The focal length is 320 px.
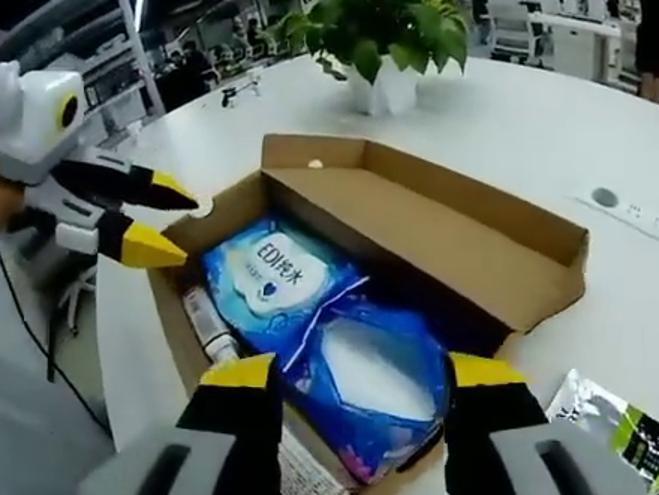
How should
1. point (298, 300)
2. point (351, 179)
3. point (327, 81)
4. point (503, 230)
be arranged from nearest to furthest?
point (298, 300), point (503, 230), point (351, 179), point (327, 81)

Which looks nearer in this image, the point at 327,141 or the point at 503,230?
the point at 503,230

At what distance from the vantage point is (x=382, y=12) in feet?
1.37

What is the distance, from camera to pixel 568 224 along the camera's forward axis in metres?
0.22

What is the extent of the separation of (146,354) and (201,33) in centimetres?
669.4

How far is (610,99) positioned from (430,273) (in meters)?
0.75

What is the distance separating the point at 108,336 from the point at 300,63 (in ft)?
4.69

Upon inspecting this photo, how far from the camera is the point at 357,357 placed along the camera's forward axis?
194 millimetres

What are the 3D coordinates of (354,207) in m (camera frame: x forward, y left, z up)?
(0.261, -0.020, 0.033)

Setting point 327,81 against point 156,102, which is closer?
point 327,81

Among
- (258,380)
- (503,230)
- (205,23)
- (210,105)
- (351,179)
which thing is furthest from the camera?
(205,23)

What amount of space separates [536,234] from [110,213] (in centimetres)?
33.3

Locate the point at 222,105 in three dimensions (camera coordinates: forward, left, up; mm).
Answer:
(1023, 403, 505)

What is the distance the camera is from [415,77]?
564 millimetres

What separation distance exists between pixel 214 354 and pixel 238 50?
627.8cm

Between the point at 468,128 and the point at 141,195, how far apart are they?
49.5cm

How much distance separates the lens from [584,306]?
20.4 cm

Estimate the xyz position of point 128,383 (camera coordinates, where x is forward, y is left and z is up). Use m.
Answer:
(0.269, 0.221, -0.150)

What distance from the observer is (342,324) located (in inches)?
8.38

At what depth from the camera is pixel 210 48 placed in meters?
5.01

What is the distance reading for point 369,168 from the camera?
0.40 meters

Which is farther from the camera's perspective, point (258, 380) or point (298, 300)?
point (298, 300)

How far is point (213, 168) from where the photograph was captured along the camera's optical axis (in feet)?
1.97
